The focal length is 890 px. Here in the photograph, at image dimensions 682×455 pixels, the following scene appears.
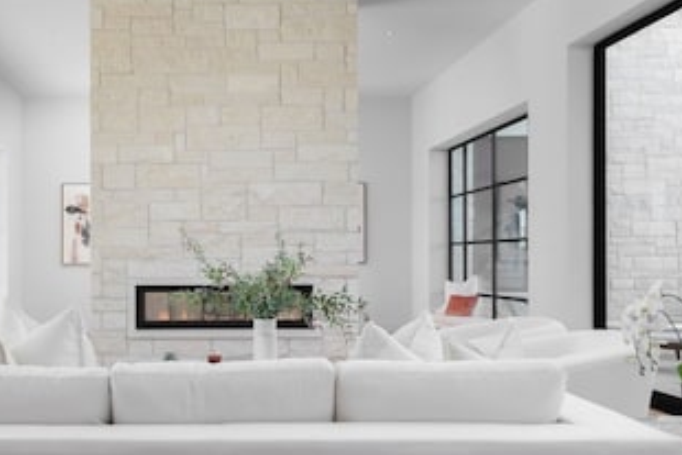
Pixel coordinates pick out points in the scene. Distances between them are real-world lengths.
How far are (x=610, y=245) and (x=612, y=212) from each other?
0.21 m

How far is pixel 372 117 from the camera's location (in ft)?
32.7

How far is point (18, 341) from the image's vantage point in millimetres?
2667

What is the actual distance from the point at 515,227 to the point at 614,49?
204 centimetres

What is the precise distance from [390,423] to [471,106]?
19.3 feet

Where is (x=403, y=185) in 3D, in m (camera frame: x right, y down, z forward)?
(0.66, -0.45, 10.00)

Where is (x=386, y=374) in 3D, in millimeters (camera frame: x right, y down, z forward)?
(119, 403, 2451)

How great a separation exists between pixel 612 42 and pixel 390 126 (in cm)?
416

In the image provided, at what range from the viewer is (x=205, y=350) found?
5915 millimetres

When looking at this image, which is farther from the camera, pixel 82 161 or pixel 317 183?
pixel 82 161

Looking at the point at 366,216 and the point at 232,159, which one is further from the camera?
the point at 366,216

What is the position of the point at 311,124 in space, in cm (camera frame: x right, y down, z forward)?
(-21, -69, 601)

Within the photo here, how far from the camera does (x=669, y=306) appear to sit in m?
5.40

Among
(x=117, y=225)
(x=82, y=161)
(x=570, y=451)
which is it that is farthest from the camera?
(x=82, y=161)

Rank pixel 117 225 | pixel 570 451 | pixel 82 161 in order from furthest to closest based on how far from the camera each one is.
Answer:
pixel 82 161 > pixel 117 225 > pixel 570 451

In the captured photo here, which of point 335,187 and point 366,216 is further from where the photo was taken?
point 366,216

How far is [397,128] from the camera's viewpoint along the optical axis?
9995 mm

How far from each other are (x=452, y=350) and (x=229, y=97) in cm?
345

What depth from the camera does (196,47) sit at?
590cm

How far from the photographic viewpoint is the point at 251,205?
5.94m

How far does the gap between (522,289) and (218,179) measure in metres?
2.90

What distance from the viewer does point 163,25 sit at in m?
5.87

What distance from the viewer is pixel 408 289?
9.97 meters
